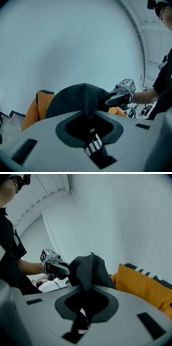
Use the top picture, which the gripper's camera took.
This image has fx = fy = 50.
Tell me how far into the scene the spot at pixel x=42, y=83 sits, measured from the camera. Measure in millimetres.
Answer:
Roughly 425 millimetres from the viewpoint.
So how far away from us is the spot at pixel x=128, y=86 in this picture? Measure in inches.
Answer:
I'd estimate 8.0 inches.
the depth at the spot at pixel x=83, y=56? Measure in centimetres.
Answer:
Looks like 50.1 centimetres.
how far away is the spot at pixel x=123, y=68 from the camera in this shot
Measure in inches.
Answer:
I'd say 35.7 inches.
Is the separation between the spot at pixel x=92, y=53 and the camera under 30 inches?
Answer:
Yes
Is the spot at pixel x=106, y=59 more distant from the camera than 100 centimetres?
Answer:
No
